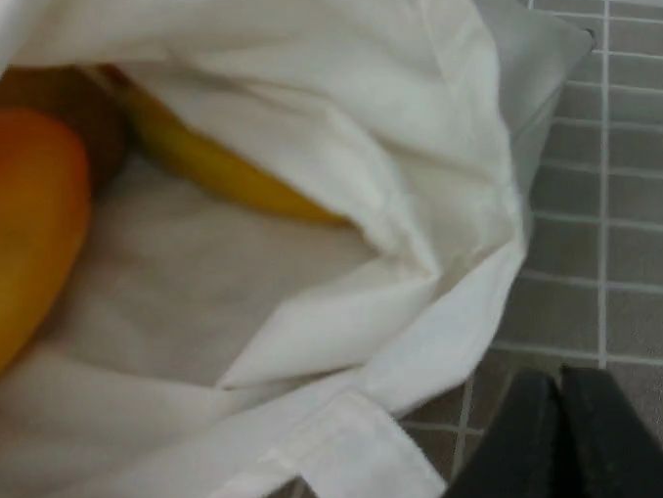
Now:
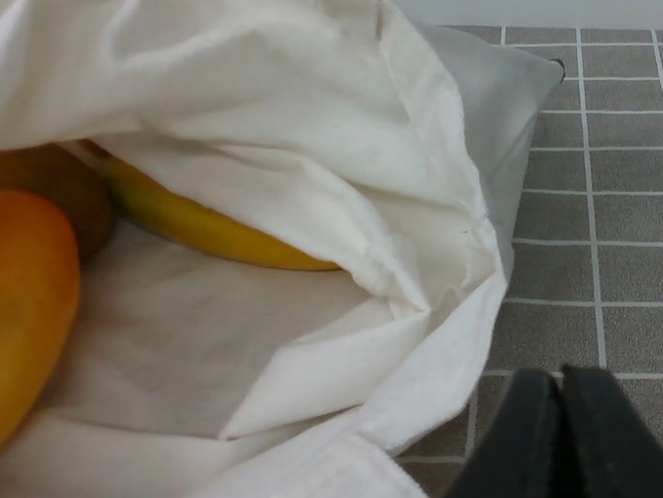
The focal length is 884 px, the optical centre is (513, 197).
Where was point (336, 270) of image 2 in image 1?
[347, 225]
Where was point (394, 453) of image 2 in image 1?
[397, 416]
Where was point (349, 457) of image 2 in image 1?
[352, 416]
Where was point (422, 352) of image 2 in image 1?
[433, 316]
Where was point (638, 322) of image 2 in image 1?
[642, 303]
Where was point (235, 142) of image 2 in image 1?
[261, 82]
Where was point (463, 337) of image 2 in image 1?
[473, 304]
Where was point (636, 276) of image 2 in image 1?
[644, 257]
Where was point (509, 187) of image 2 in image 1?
[529, 155]
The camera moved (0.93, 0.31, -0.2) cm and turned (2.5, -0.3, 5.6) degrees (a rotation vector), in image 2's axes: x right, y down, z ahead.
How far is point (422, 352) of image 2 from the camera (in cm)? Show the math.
Match in image 1: (433, 316)
Lens distortion: small
Without the rotation = (433, 316) rotated by (-2.5, 0.3, -5.6) degrees = (451, 362)
Disparity in x = 451 - 422 = 29 px
Pixels from centre = 451 - 513 = -62 px
Depth = (focal length · move right - pixels from centre · move ahead) / disparity = (884 · 0.93 - (-62) · (-0.2)) / 29 = (822.12 - 12.4) / 29 = 809.72 / 29 = 27.9 cm
